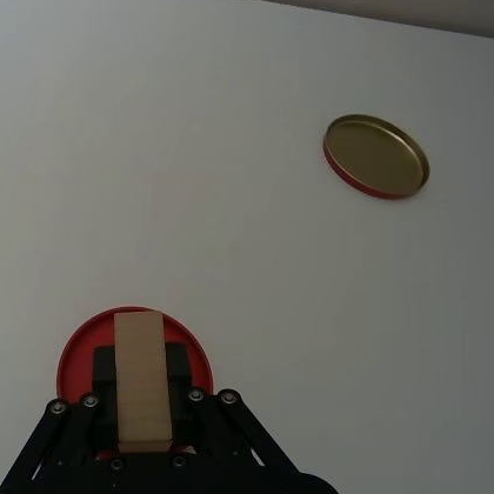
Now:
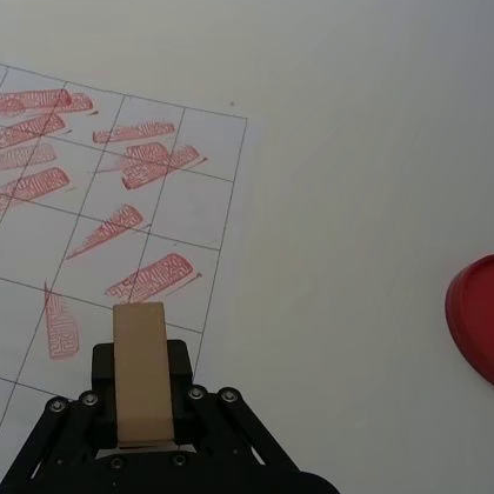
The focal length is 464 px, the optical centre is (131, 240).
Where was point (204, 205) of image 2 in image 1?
out of view
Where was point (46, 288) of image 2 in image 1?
out of view
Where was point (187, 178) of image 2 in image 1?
out of view
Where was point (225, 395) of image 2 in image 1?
on the gripper
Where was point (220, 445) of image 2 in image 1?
on the gripper
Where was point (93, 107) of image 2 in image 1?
out of view
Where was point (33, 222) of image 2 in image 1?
out of view
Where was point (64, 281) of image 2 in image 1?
out of view
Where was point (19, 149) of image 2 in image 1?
out of view
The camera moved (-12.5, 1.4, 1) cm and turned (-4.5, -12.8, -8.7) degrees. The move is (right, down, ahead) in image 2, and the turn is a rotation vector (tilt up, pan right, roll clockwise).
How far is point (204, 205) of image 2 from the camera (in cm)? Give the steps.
In image 1: out of view, so can't triangulate
Depth ≈ 20.5 cm
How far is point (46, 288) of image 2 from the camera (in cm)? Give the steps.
In image 1: out of view, so can't triangulate
Depth ≈ 19.3 cm
